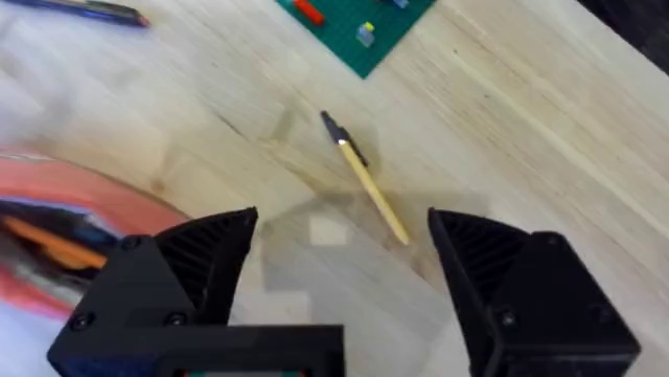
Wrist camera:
* **the spot at [473, 126]–the spot at [557, 102] distance (cm):** 9.1
* **the spot at [8, 138] distance from viewpoint (cm):** 34.2
* **the spot at [197, 74] depth (cm):** 35.7
* **the spot at [480, 107] range from camera (cm):** 37.4
* **the spot at [473, 126] camera depth (cm):** 37.2
* **lens-to-spot at [44, 46] distance (cm):** 34.9
* **range to the spot at [557, 102] (cm):** 38.0
* **the spot at [298, 43] z-depth (cm):** 36.5
